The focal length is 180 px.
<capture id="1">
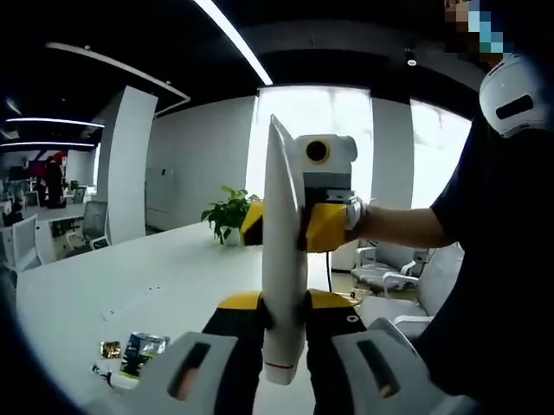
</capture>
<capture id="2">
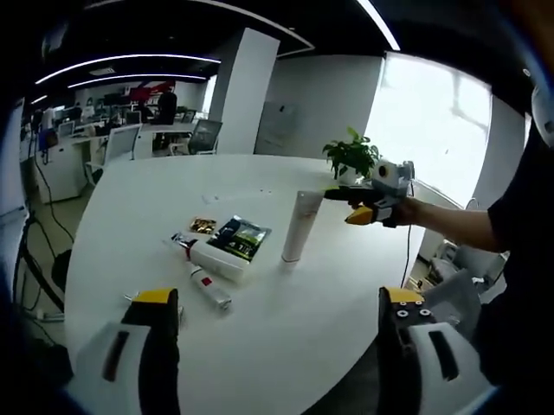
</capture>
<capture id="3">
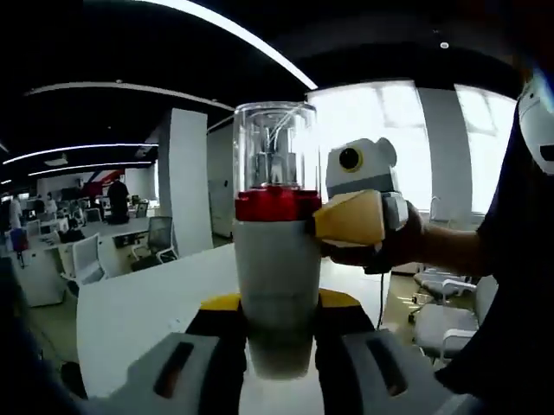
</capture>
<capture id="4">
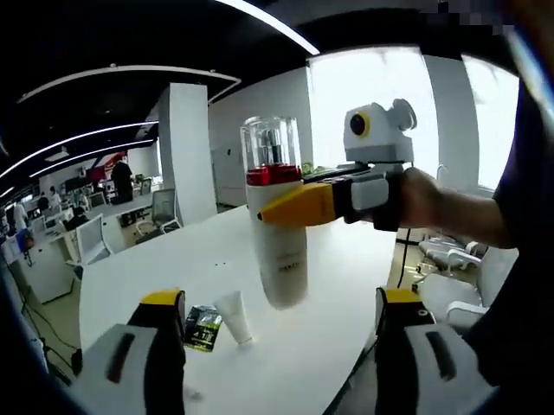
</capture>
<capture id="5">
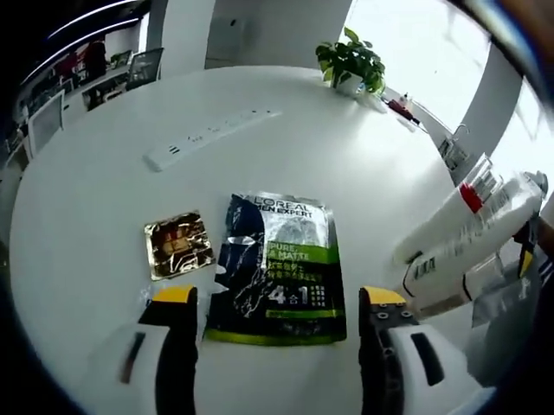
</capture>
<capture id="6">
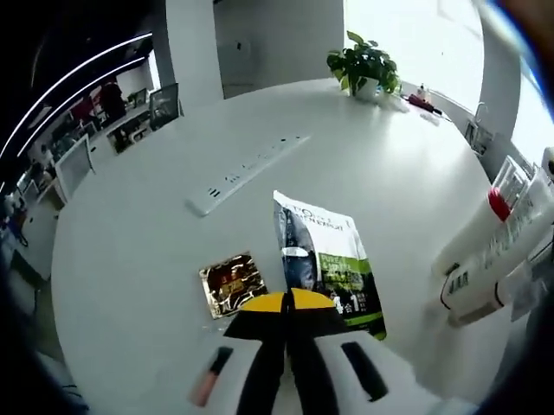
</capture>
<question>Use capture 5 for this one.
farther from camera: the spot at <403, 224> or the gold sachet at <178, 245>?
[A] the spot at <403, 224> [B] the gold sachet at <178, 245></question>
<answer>A</answer>
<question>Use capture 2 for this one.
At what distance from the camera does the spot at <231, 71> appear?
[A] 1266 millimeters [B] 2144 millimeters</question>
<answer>B</answer>
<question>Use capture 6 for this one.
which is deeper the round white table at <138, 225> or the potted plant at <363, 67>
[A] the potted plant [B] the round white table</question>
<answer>A</answer>
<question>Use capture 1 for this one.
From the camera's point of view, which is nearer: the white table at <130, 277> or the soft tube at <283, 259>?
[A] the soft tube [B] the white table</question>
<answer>A</answer>
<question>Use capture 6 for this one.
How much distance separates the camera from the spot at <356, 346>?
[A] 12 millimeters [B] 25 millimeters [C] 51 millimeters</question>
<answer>C</answer>
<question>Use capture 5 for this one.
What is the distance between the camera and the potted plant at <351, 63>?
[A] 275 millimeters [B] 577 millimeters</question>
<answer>B</answer>
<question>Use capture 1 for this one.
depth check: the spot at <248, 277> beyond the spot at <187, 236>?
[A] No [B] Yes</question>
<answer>A</answer>
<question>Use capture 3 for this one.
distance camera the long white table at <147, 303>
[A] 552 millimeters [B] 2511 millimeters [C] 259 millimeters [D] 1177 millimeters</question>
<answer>A</answer>
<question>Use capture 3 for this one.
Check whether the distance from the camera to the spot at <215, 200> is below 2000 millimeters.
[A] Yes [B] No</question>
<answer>B</answer>
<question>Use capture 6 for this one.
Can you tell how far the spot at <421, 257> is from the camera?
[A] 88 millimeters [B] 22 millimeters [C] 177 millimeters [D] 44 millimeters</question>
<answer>C</answer>
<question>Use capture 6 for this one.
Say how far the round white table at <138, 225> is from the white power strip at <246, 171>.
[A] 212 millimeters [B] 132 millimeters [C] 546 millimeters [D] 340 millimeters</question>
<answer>A</answer>
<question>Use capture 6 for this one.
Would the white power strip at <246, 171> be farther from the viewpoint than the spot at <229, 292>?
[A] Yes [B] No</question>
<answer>A</answer>
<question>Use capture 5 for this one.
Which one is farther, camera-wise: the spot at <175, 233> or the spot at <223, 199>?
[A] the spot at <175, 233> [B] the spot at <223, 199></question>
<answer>B</answer>
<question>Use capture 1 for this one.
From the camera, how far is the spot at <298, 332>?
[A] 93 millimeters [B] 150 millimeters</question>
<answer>A</answer>
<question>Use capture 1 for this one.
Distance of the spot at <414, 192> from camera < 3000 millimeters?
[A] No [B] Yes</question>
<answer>B</answer>
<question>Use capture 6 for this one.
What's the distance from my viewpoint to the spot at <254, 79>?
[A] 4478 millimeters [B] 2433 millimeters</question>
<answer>B</answer>
